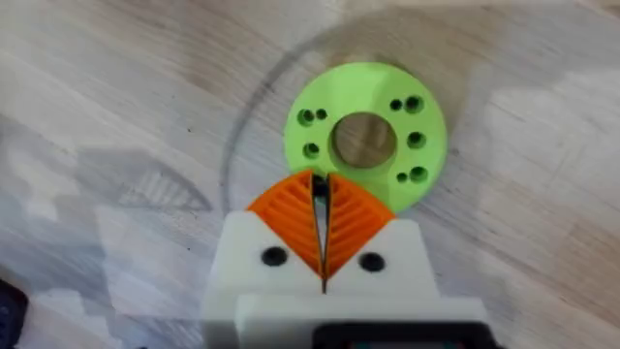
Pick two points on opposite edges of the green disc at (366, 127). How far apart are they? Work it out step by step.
Real size: about 8.3 cm
Endpoints: (296, 100), (444, 158)
Size in the image = sqrt((444 - 296)^2 + (158 - 100)^2) = 159 px
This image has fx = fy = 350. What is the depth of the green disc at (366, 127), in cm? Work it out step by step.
Distance from the camera = focal length * real size / size in the image = 350 * 8.3 / 159 = 18.3 cm
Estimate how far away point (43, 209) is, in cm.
27.0
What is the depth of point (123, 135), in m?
0.24
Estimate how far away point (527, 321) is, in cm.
23.1
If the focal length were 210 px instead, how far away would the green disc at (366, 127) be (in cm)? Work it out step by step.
Distance from the camera = focal length * real size / size in the image = 210 * 8.3 / 159 = 11.0 cm
